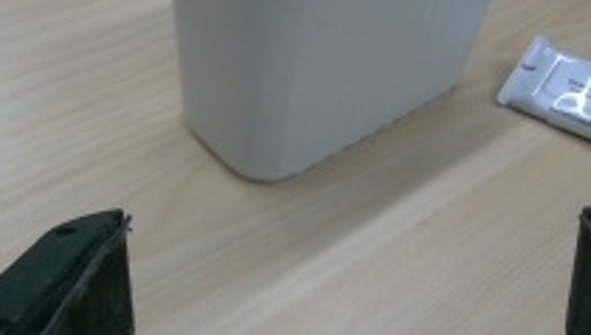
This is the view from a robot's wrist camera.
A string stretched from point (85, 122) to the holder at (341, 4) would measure 5.4 inches.
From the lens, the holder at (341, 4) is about 8.4 inches away.
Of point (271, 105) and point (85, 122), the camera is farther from point (85, 122).
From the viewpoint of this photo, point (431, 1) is 9.8 inches away.
